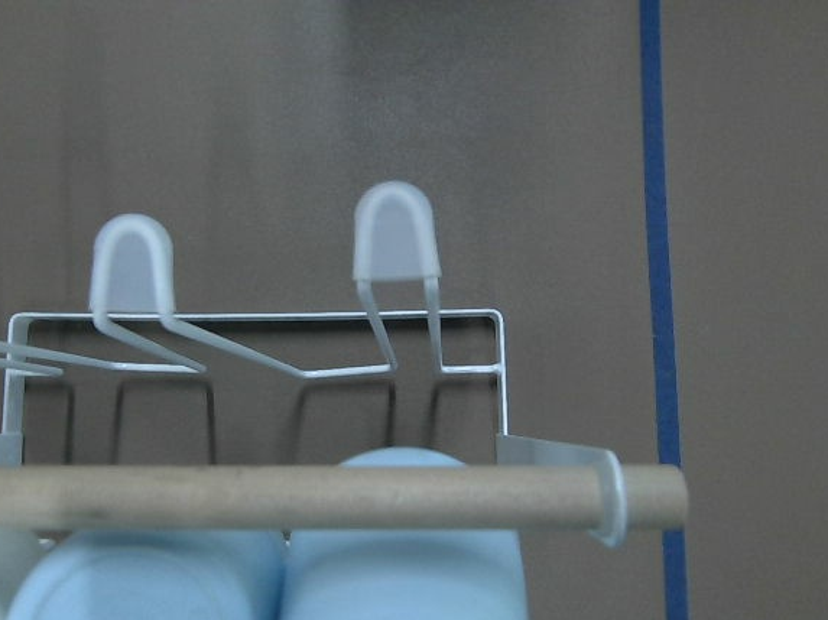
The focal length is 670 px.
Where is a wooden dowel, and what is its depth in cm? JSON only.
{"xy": [41, 497], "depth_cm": 13.9}
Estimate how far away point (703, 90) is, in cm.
32.1
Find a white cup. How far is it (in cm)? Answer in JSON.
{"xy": [390, 610], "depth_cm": 15.2}
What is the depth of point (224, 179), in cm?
32.6
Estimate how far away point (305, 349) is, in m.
0.314
